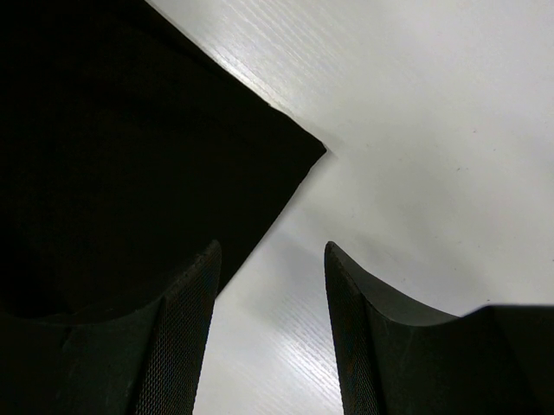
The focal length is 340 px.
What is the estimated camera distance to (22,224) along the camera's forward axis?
0.696 ft

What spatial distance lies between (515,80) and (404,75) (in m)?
0.058

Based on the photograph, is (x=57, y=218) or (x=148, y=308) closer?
(x=148, y=308)

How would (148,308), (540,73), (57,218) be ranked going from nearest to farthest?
(148,308)
(540,73)
(57,218)

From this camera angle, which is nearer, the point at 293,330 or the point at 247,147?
the point at 247,147

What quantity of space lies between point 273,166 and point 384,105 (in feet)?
0.232

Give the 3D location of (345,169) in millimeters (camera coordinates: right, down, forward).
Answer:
(35, -21, 195)

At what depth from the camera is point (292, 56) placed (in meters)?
0.185

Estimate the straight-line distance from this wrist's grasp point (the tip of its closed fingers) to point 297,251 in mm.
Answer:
61

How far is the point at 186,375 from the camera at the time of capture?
0.099m

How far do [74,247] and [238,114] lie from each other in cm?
13.4

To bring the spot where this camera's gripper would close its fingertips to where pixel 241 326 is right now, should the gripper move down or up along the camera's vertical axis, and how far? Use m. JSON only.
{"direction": "down", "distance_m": 0.060}

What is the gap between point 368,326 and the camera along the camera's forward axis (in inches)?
2.72

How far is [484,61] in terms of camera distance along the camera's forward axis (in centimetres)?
17.8

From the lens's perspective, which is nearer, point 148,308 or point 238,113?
point 148,308

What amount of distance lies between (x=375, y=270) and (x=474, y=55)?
13.0 cm

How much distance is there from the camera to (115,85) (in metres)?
0.192

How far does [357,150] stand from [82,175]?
0.538 ft

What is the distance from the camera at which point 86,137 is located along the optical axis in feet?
0.650

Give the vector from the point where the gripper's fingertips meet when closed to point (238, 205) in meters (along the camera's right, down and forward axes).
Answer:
(-0.022, -0.019, 0.054)

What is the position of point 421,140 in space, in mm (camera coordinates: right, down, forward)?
(76, -36, 188)

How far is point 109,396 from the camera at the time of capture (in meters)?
0.062

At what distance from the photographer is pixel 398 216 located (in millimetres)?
198

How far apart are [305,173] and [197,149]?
0.064 meters

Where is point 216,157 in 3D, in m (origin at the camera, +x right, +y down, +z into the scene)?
(-0.039, -0.027, 0.196)

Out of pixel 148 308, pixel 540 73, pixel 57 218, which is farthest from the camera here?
pixel 57 218

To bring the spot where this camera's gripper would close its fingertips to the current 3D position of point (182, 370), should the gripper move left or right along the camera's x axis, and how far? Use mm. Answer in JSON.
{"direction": "left", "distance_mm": 23}
